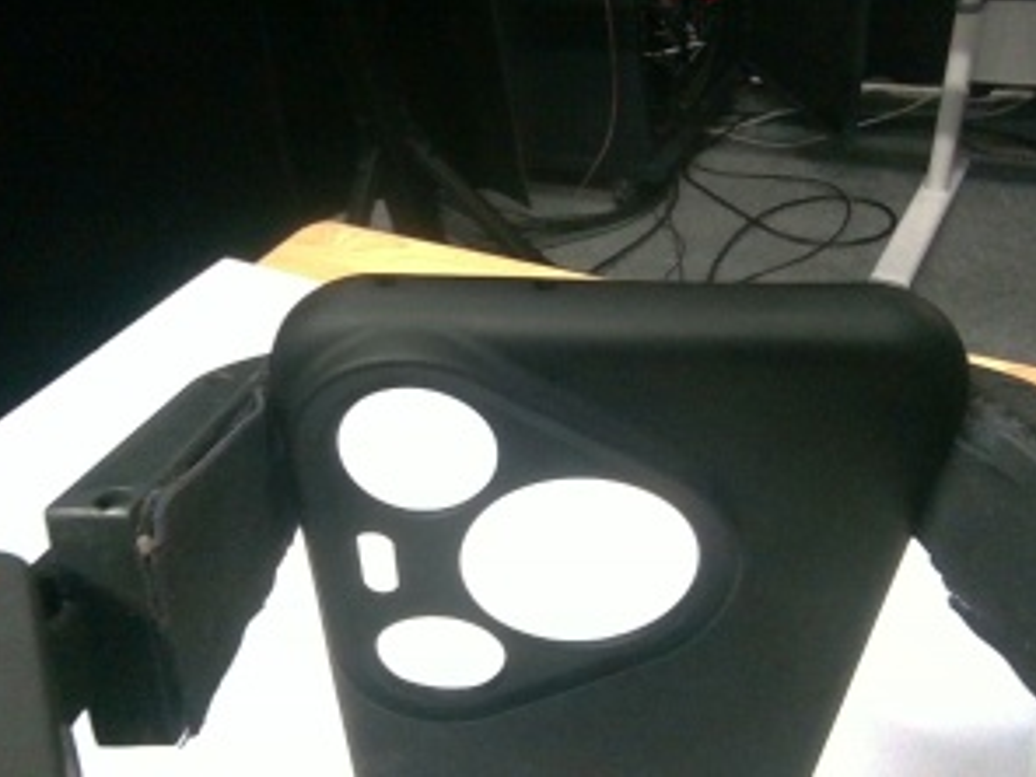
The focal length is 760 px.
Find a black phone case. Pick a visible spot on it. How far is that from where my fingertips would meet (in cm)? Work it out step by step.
Where the fingertips would meet: at (583, 399), depth: about 11.2 cm
Black phone case: at (607, 568), depth: about 9.1 cm
Forward = object depth - fingertip depth = 9.1 - 11.2 = -2.1 cm
Right of the fingertips: about 0.1 cm
Down from the fingertips: about 1.9 cm
Total distance = sqrt(forward^2 + right^2 + down^2) = sqrt((-2.1)^2 + 0.1^2 + 1.9^2) = 2.8 cm
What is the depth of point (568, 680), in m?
0.10
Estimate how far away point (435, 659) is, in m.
0.10
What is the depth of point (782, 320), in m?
0.08
